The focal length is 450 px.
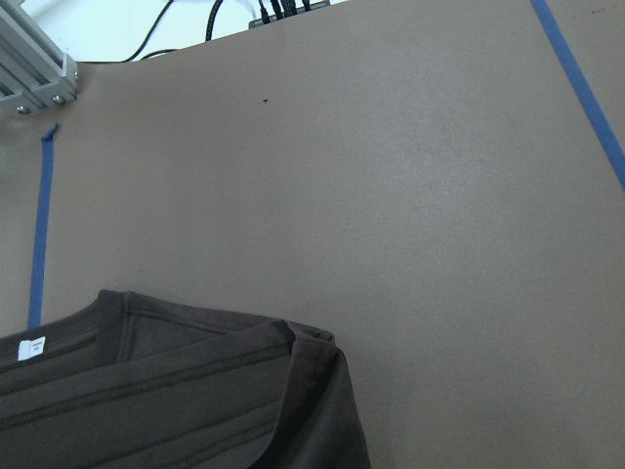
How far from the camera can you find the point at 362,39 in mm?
356

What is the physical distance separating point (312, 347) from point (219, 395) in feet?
0.21

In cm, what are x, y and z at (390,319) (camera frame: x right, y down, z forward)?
(4.6, 5.2, 27.1)

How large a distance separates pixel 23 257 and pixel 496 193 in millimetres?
340

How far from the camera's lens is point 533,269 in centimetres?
26.6

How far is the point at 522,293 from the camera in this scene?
26.2 centimetres

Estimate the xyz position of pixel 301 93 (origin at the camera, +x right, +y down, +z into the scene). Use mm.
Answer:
(-10, -108, 348)

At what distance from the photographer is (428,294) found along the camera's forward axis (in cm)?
27.2

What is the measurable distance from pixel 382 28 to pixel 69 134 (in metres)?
0.27

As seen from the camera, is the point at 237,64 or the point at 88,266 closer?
the point at 88,266

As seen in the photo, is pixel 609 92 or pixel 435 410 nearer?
pixel 435 410

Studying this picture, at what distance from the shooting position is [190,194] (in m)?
0.33

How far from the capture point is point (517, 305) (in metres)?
0.26

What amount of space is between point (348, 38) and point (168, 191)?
18.5cm

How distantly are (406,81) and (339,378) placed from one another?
0.708 feet

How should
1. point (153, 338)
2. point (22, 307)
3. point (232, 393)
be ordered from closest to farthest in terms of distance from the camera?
point (232, 393) → point (153, 338) → point (22, 307)

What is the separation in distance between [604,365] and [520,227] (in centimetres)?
8.8

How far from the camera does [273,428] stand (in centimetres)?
25.8

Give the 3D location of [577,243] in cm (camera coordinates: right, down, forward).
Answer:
(15.6, 0.6, 26.7)

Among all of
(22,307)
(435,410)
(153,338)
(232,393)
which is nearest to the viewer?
(435,410)

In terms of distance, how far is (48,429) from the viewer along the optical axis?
0.929 ft

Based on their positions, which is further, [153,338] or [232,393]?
[153,338]

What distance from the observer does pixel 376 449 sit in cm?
24.6
